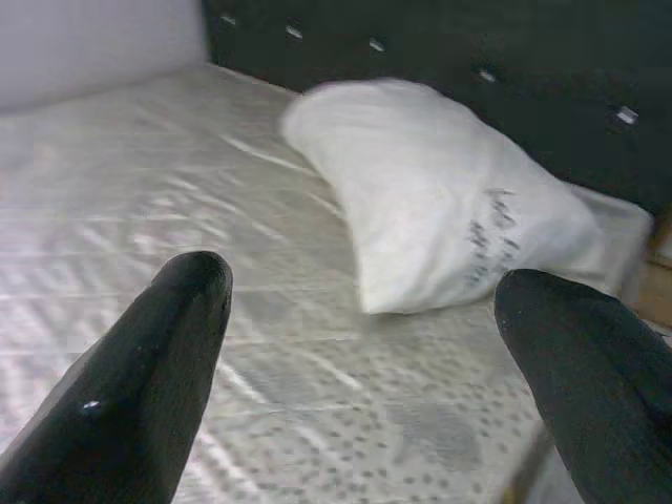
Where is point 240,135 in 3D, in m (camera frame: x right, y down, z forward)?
(-0.211, -0.250, 0.916)

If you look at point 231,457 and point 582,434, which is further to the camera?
point 231,457

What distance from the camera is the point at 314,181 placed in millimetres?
797

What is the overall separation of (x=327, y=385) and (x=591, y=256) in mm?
441

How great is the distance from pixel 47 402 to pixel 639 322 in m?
0.093

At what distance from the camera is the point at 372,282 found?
1.723ft

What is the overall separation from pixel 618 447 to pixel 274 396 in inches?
16.28

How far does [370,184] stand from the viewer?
0.633 m

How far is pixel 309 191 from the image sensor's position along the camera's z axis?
0.769 m

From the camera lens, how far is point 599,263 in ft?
2.103

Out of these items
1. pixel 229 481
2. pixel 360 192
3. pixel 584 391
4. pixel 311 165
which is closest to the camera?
pixel 584 391

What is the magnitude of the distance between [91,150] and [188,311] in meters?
0.932

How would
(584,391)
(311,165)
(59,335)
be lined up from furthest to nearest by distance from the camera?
(311,165), (59,335), (584,391)

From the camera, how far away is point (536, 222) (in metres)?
0.561

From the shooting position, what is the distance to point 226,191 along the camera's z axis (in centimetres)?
75.7

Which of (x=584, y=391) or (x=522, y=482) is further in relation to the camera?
(x=522, y=482)

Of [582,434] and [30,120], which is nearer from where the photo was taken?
[582,434]

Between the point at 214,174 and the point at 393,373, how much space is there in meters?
0.519

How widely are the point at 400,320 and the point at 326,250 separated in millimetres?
167

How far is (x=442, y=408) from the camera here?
0.447 meters

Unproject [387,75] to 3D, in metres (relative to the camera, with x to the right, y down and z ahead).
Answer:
(0.109, -0.391, 0.937)

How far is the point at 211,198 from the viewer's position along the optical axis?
73.6 centimetres

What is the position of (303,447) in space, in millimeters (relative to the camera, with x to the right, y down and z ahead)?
(-33, 186, 404)
